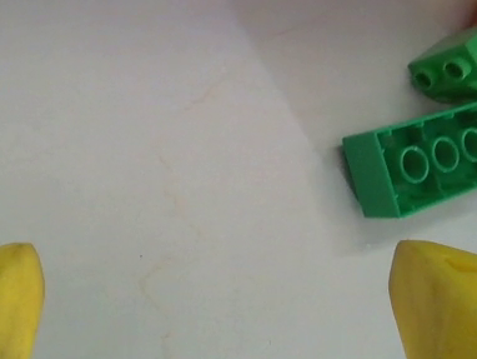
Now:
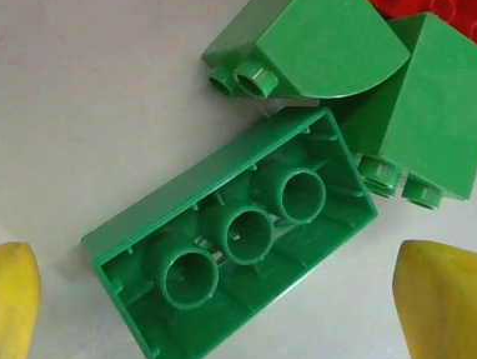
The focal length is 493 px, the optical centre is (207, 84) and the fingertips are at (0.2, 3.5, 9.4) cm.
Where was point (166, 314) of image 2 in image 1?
[400, 180]
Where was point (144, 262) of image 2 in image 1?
[394, 144]
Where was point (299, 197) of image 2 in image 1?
[470, 146]
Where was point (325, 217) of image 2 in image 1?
out of view
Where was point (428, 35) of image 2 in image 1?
out of view
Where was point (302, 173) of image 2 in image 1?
[474, 132]
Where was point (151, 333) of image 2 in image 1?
[395, 185]
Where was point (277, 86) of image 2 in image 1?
[470, 73]
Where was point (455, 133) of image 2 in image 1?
out of view
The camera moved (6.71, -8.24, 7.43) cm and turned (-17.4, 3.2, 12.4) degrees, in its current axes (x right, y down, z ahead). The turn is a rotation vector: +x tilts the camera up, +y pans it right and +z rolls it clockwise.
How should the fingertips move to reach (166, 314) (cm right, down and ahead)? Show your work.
In image 1: (400, 180)
Lens distortion: small
With the camera's turn undone = (400, 180) rotated by (17.4, -3.2, -12.4) degrees = (369, -10)
Disparity in y = -10 - 314 = -324 px
Pixels from centre = -10 - 84 = -94 px
Depth = (focal length * move down - pixels from centre * move ahead) / disparity = (493 * (-8.24) - (-94) * 7.43) / (-324) = (-4062.32 - (-698.42)) / (-324) = -3363.9 / (-324) = 10.4 cm
Right of the camera = (x - centre x) * depth / focal length = (166 - 207) * 10.4 / 493 = -0.9 cm
Down from the camera = (y - centre y) * depth / focal length = (314 - 84) * 10.4 / 493 = 4.9 cm
Offset = (right, down, depth) - fingertips = (-0.9, 4.9, 10.4) - (0.2, 3.5, 9.4) = (-1.1, 1.4, 1.0) cm
Would closing now pinch that exact spot? maybe
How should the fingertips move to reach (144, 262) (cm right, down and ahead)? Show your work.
In image 1: (394, 144)
Lens distortion: small
With the camera's turn undone = (394, 144) rotated by (17.4, -3.2, -12.4) degrees = (359, -45)
Disparity in y = -45 - 262 = -307 px
Pixels from centre = -45 - 84 = -129 px
Depth = (focal length * move down - pixels from centre * move ahead) / disparity = (493 * (-8.24) - (-129) * 7.43) / (-307) = (-4062.32 - (-958.47)) / (-307) = -3103.85 / (-307) = 10.1 cm
Right of the camera = (x - centre x) * depth / focal length = (144 - 207) * 10.1 / 493 = -1.3 cm
Down from the camera = (y - centre y) * depth / focal length = (262 - 84) * 10.1 / 493 = 3.6 cm
Offset = (right, down, depth) - fingertips = (-1.3, 3.6, 10.1) - (0.2, 3.5, 9.4) = (-1.5, 0.1, 0.7) cm
Would closing now pinch that exact spot? maybe
